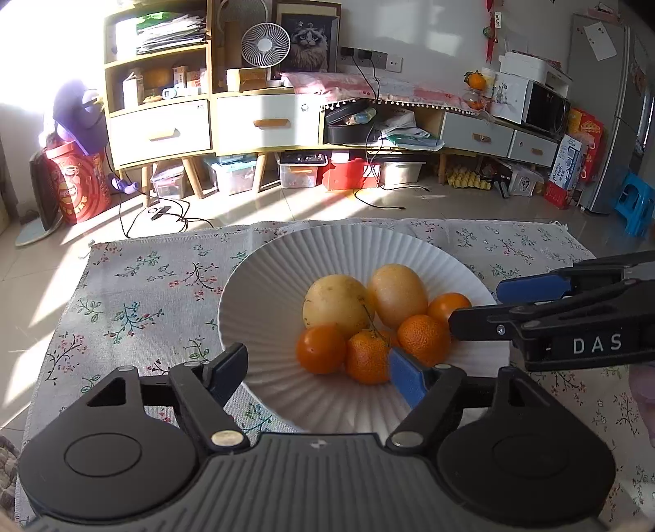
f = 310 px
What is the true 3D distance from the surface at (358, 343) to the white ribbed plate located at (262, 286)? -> 2.7 in.
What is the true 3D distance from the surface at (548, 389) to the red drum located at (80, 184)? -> 43.4 in.
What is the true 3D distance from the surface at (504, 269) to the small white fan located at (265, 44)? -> 33.0 in.
